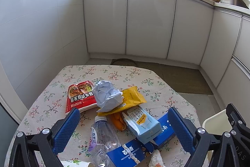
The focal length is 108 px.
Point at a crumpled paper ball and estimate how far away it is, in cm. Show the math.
Pixel: (107, 95)
Edge pixels: (105, 80), (110, 110)
Size in the image = √((110 - 105)² + (110 - 80)²) = 30 px
Physical size ≈ 7.6 cm
Depth = focal length · physical size / size in the image = 108 · 7.6 / 30 = 27.4 cm
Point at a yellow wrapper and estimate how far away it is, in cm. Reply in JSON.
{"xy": [133, 100], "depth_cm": 28.0}
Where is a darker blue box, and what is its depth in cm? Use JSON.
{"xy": [166, 130], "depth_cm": 22.2}
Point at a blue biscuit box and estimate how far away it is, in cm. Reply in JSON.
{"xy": [130, 158], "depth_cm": 17.2}
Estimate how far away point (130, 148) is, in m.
0.193
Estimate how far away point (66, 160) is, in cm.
17.8
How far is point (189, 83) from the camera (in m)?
0.823
